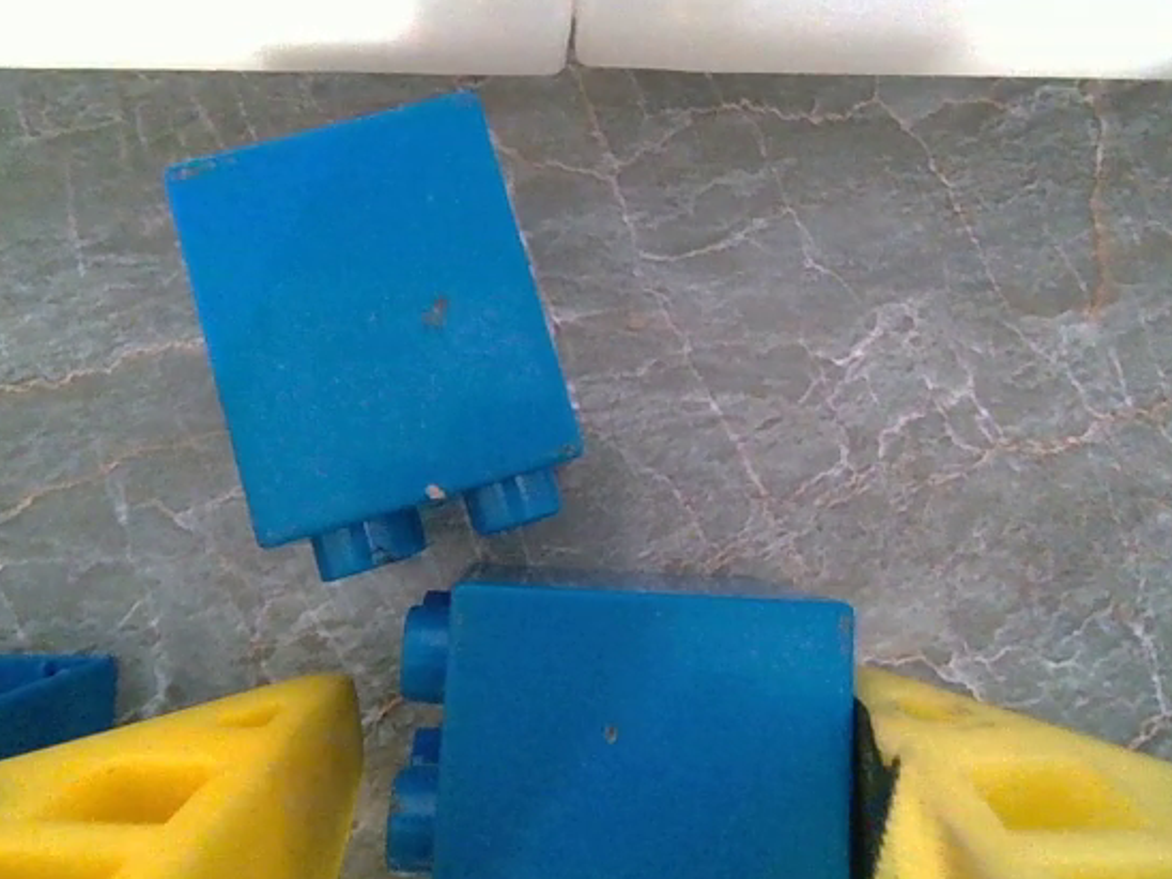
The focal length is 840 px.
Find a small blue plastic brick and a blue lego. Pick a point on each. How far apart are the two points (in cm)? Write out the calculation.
Small blue plastic brick: pixel (388, 375), depth ≈ 8.0 cm
Blue lego: pixel (640, 753), depth ≈ 7.6 cm
Offset in the image plane ≈ 4.2 cm
Depth offset = 8.0 − 7.6 = 0.4 cm
Distance = √(offset in the image plane² + depth offset²) = √(4.2² + 0.4²) = 4.2 cm
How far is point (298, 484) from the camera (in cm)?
7.8
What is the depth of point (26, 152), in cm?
11.2
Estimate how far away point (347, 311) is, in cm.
8.1
